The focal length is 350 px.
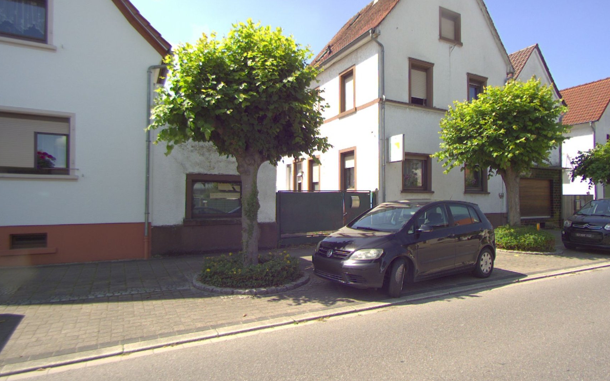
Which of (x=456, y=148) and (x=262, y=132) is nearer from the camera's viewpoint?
(x=262, y=132)

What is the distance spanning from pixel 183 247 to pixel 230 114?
14.6 feet

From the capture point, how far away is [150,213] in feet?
30.0

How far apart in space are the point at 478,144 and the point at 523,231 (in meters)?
2.84

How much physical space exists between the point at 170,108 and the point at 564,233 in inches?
461

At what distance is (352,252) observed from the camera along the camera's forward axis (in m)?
5.69

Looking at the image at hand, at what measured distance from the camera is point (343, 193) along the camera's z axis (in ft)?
39.9

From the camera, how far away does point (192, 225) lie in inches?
376

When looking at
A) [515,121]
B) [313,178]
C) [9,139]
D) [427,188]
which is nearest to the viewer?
[9,139]

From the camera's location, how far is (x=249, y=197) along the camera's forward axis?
7.01m

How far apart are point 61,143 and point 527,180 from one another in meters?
19.2

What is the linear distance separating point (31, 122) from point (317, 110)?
6525 mm

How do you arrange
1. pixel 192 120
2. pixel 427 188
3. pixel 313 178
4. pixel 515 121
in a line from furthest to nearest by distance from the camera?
1. pixel 313 178
2. pixel 427 188
3. pixel 515 121
4. pixel 192 120

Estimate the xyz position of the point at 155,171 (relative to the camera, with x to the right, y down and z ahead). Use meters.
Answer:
(-3.91, -0.49, 9.21)

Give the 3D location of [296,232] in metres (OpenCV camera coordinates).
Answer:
(-0.26, 1.30, 11.43)

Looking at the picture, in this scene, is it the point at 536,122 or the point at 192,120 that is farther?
the point at 536,122

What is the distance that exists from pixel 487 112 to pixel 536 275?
5020 millimetres

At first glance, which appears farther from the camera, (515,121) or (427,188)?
(427,188)

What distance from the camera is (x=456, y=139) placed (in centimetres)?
1131

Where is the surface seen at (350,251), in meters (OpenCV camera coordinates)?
(0.73, 0.94, 5.60)

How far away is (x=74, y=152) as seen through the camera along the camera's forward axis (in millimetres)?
8298

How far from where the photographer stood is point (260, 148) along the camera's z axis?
697cm

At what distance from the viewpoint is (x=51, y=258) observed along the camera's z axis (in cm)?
810
